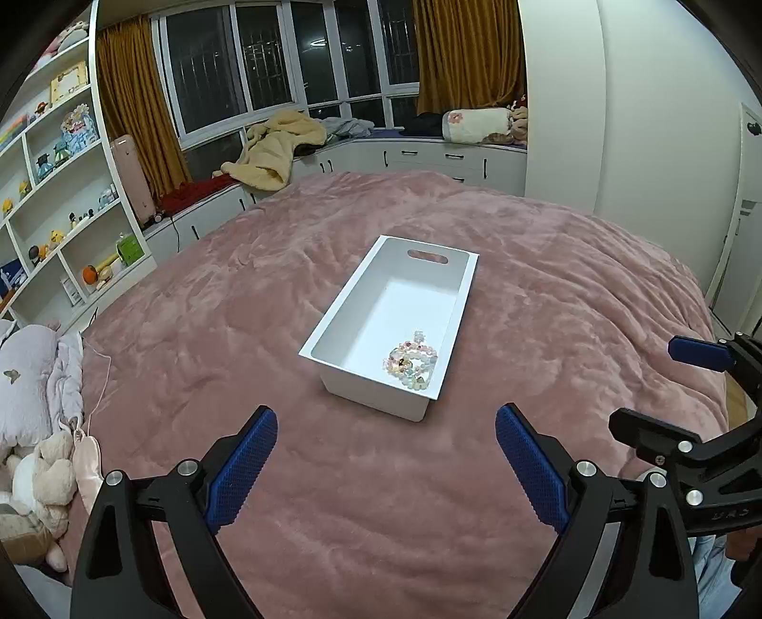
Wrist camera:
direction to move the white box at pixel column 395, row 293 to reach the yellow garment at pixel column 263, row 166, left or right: left
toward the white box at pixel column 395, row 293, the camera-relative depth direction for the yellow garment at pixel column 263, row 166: closer
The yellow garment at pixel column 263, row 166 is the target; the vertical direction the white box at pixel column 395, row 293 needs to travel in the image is up.
